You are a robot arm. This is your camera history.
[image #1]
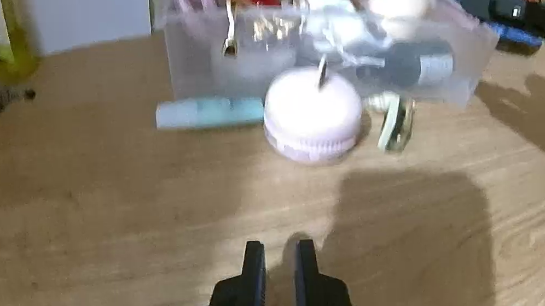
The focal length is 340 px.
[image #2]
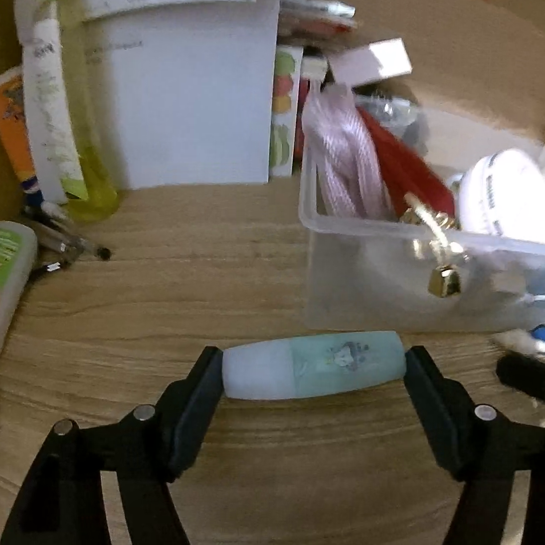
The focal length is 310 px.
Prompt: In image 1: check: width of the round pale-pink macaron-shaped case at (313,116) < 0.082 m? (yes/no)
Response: Yes

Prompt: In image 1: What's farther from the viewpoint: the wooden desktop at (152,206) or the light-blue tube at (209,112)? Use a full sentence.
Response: Of the wooden desktop at (152,206) and the light-blue tube at (209,112), the one sitting further away is the light-blue tube.

